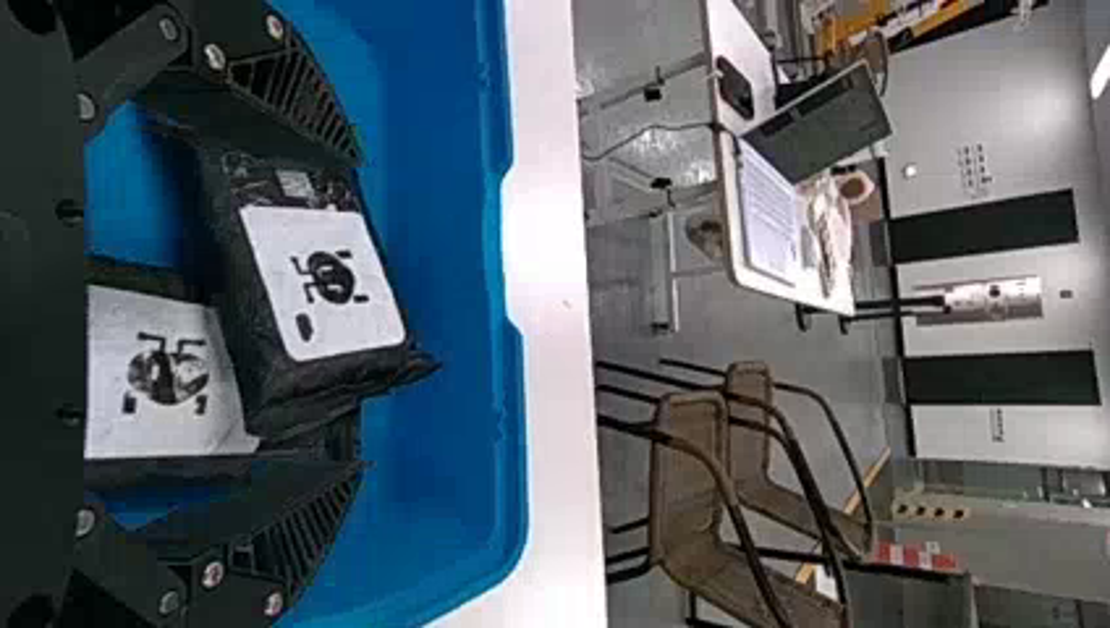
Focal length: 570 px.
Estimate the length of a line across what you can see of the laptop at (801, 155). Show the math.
Physical span ≈ 35.1 cm
Edge pixels: (746, 241), (863, 61)
Apparent span = √((863 - 746)² + (241 - 61)²) = 215 px
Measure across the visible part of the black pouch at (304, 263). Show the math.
Physical span ≈ 7.5 cm
Edge pixels: (215, 302), (373, 233)
Apparent span = √((373 - 215)² + (302 - 233)²) = 172 px
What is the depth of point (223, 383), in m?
0.218
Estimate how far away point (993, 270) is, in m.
8.028
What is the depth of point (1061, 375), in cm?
751.0
